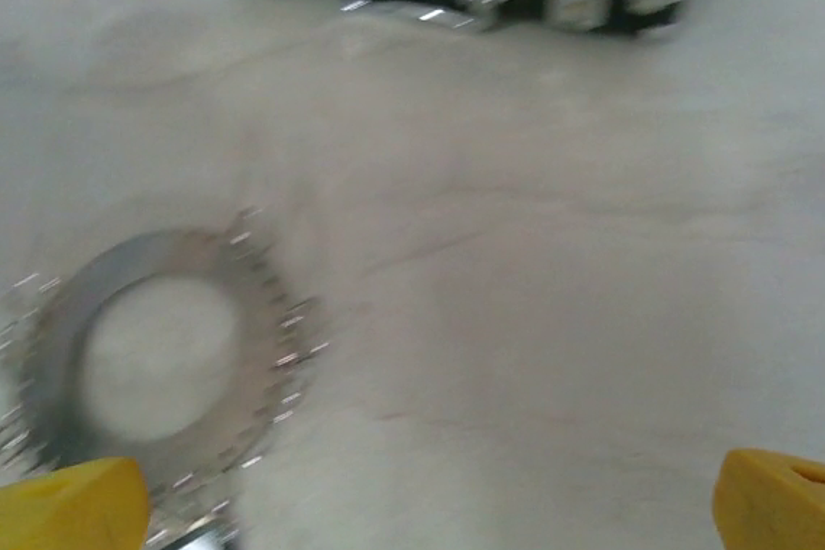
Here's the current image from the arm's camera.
Q1. how far in front of the tool tip is the keys at x=165, y=254, along the approach
No need to be exact.
A1. About 21 cm

Q2. Operator question: is the keys at x=165, y=254 to the gripper's left in this view? True or false?
A2. True

